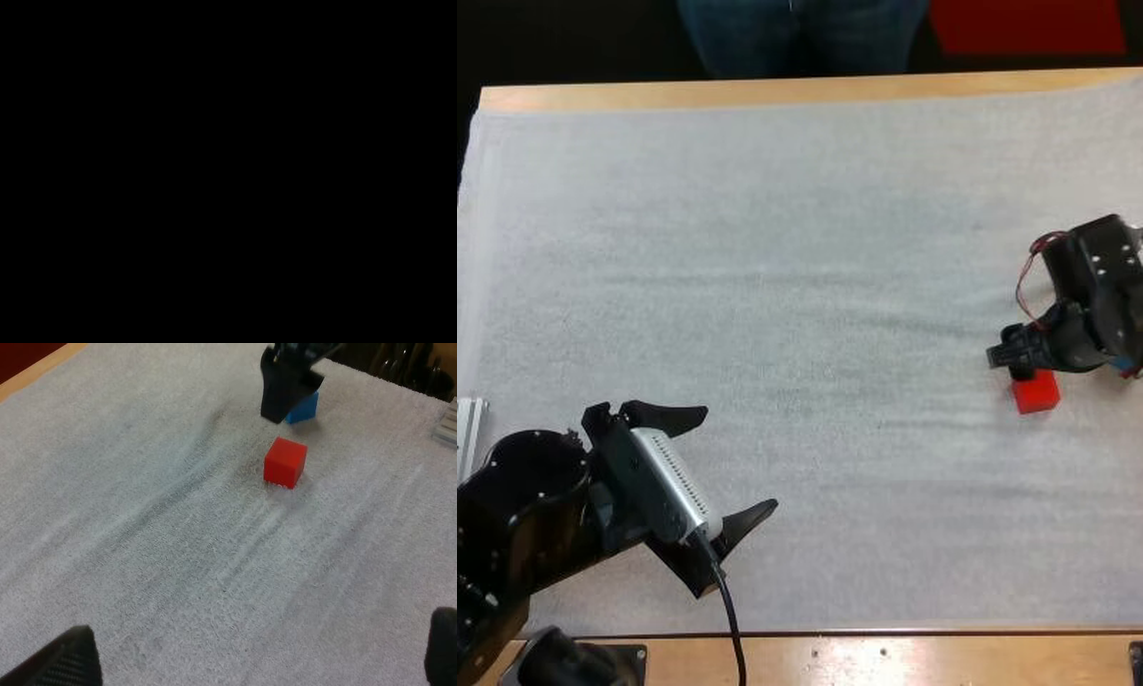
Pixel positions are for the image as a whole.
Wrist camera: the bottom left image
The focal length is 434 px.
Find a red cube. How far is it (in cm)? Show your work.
Pixel: (285, 462)
Endpoints: (277, 484), (291, 441)
Size in the image = sqrt((291 - 277)^2 + (484 - 441)^2) = 45 px
Physical size: about 5.2 cm
Depth = focal length * physical size / size in the image = 434 * 5.2 / 45 = 50.2 cm
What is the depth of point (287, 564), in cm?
44.7
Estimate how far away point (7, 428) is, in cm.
57.0
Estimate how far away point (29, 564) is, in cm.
45.1
